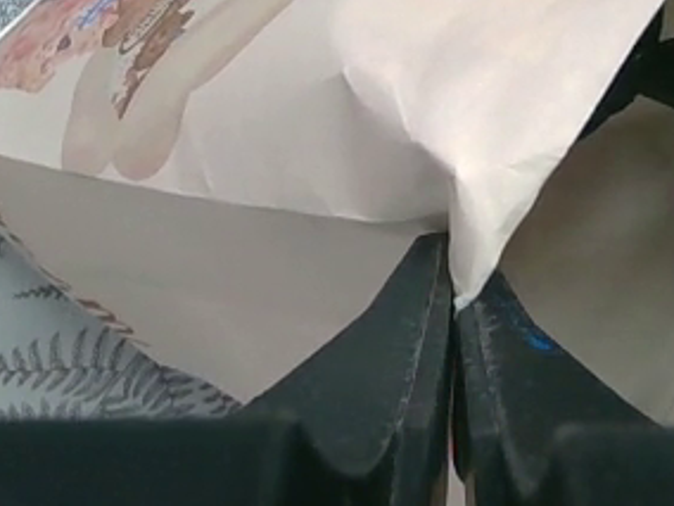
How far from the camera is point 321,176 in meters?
0.147

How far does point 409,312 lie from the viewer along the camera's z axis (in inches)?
4.28

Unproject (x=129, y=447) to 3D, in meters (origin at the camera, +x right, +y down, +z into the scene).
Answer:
(-0.007, 0.007, 0.035)

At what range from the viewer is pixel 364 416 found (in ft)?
0.262

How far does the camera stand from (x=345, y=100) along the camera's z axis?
0.456 ft

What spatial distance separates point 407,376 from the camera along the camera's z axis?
90 millimetres

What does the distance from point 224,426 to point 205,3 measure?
17.0 centimetres

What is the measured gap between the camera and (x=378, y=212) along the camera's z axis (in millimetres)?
138

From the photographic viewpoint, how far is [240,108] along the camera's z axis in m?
0.164

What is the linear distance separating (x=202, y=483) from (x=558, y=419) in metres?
0.050

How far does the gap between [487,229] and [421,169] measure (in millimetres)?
14

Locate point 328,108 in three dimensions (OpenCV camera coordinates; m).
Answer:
(-0.001, -0.022, 0.143)

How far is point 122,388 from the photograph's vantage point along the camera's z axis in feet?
1.219

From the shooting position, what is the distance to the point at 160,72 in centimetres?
19.5

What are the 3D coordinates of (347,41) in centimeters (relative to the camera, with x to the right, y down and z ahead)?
(0.2, -3.3, 14.2)
